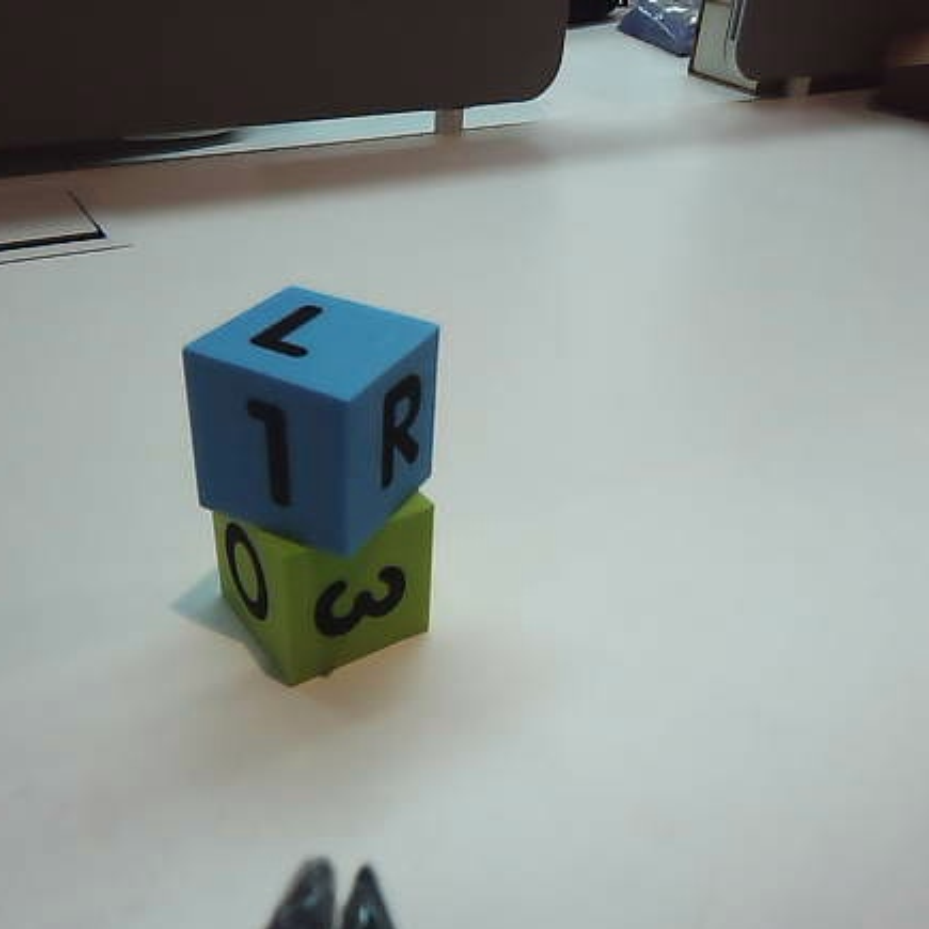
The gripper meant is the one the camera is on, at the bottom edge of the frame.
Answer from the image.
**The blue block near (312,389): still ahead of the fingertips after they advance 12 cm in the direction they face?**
Yes.

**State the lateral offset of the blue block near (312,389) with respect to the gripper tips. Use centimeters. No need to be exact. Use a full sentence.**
Relative to the jaws, the side-to-side position of the blue block near (312,389) is 2 cm left.

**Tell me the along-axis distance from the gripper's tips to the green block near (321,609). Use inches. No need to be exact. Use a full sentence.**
For the fingertips to be even with the green block near (321,609), the arm must advance 7 in.

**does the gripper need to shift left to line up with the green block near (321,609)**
Yes.

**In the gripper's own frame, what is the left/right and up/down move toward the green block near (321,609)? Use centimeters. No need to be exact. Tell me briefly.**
Move 3 cm left and 8 cm down.

